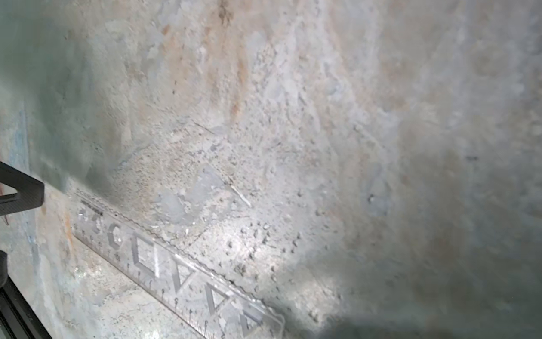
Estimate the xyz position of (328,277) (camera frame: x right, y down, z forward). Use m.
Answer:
(0.019, 0.034, 0.099)

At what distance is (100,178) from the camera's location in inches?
6.13

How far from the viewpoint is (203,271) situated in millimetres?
123

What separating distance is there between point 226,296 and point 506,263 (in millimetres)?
89

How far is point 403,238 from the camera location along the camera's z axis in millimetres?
90

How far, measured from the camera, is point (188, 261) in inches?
4.97

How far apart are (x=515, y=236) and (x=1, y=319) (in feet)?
1.315

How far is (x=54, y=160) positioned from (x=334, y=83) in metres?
0.187

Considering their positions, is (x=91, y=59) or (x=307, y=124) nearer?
(x=307, y=124)

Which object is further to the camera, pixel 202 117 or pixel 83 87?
pixel 83 87

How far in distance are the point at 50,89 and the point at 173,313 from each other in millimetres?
162

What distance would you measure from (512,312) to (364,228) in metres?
0.038

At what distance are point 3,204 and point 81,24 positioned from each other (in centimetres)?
12.3

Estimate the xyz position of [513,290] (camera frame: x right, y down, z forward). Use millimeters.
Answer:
(59, 28, 80)

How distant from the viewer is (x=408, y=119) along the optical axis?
0.089 metres

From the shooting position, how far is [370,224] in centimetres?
9.3

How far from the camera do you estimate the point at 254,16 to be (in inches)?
4.30

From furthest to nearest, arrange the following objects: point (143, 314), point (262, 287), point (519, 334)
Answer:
point (143, 314), point (262, 287), point (519, 334)

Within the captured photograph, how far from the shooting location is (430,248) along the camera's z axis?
0.087 metres

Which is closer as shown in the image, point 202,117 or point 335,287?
point 335,287

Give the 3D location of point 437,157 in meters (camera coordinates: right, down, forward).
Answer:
(0.044, -0.002, 0.086)

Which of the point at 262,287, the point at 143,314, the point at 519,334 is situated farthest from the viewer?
the point at 143,314

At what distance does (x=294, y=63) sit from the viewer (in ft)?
0.338
